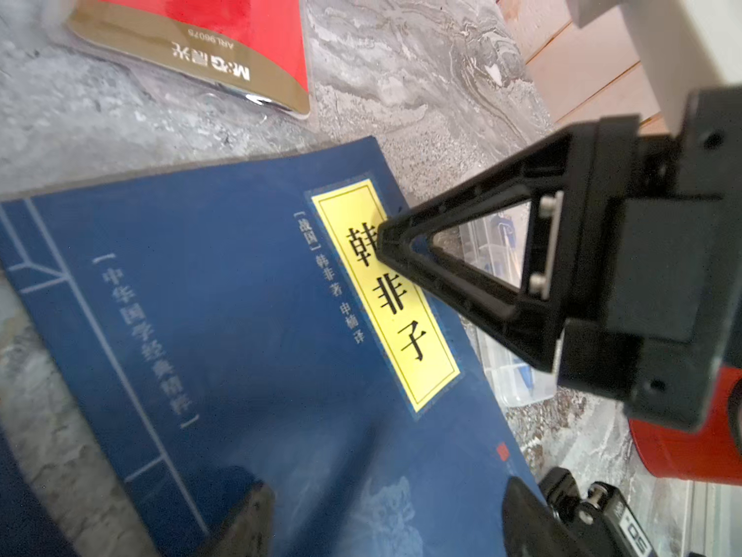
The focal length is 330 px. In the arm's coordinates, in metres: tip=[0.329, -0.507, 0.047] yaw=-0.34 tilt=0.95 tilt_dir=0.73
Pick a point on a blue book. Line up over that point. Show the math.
Blue book: at (251, 356)
Going straight down, the gripper lands at: (345, 487)
Offset right in the image ≈ -0.035 m
Offset up in the image ≈ 0.038 m
Image right, in the arm's axes = (cos(yaw), sin(yaw)) = (cos(-0.34), sin(-0.34)) = (0.943, -0.333)
Image up, in the arm's axes = (-sin(yaw), cos(yaw)) = (0.333, 0.943)
Move = offset right · image right + offset up · image up = -0.035 · (0.943, -0.333) + 0.038 · (0.333, 0.943) = (-0.020, 0.047) m
Target = tip + move = (0.329, -0.507) + (-0.020, 0.047) = (0.309, -0.460) m
Length of the move = √((-0.020)² + 0.047²) = 0.051 m
Lined up before moving (within 0.02 m)? 0.051 ≥ 0.02, so no
